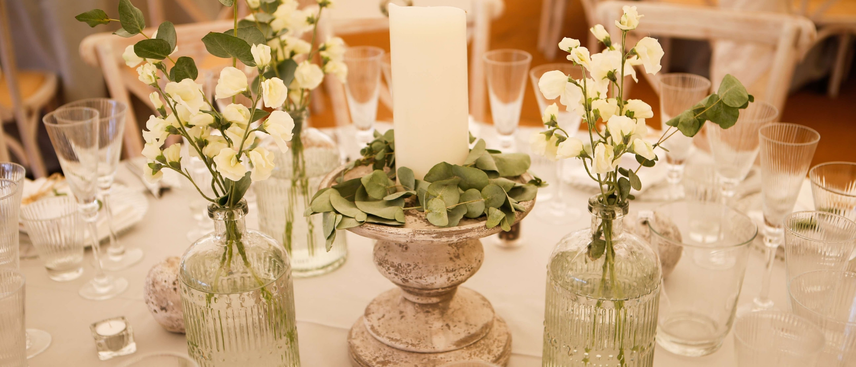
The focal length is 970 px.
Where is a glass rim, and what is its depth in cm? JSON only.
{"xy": [706, 246], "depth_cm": 90.4}
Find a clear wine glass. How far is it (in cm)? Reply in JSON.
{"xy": [84, 182], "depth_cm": 107.6}
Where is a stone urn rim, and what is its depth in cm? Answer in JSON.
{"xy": [429, 229], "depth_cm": 82.8}
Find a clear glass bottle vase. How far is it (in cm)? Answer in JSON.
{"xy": [297, 197], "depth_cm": 108.4}
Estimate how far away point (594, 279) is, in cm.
85.9
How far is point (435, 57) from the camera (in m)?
0.859
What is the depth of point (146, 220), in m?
1.230
